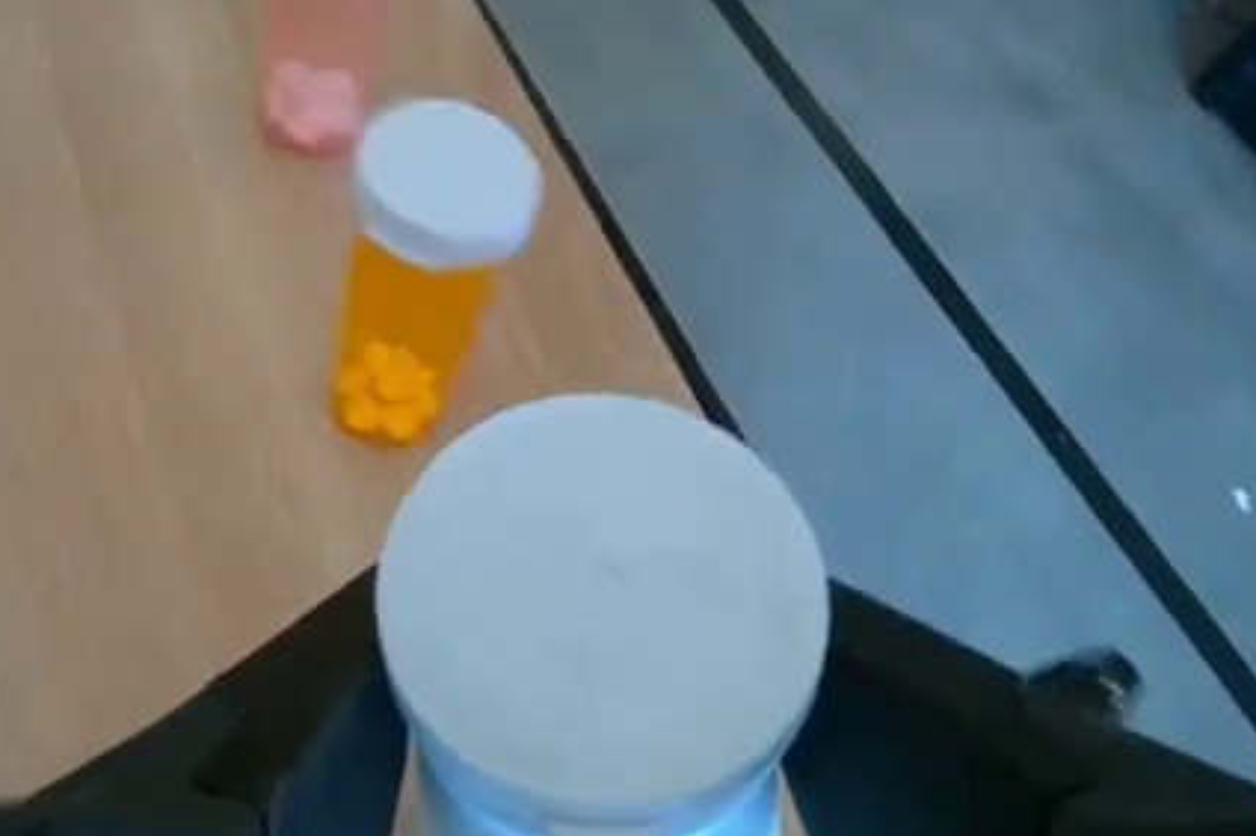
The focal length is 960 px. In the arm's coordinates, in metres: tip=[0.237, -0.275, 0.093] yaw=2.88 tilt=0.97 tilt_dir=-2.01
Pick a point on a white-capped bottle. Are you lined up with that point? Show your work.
White-capped bottle: pixel (593, 624)
Where the gripper would land, going straight down: (595, 625)
Gap right in the image ≈ -0.009 m
Gap up in the image ≈ -0.012 m
Image right, in the arm's axes = (cos(yaw), sin(yaw)) = (cos(2.88), sin(2.88)) = (-0.966, 0.259)
Image up, in the arm's axes = (-sin(yaw), cos(yaw)) = (-0.259, -0.966)
Move = gap right × image right + gap up × image up = -0.009 × (-0.966, 0.259) + (-0.012) × (-0.259, -0.966) = (0.012, 0.009) m
New position = tip + move = (0.237, -0.275) + (0.012, 0.009) = (0.249, -0.266) m
Length of the move = √(0.012² + 0.009²) = 0.015 m
Lined up (within 0.02 m)? 0.015 < 0.02, so yes
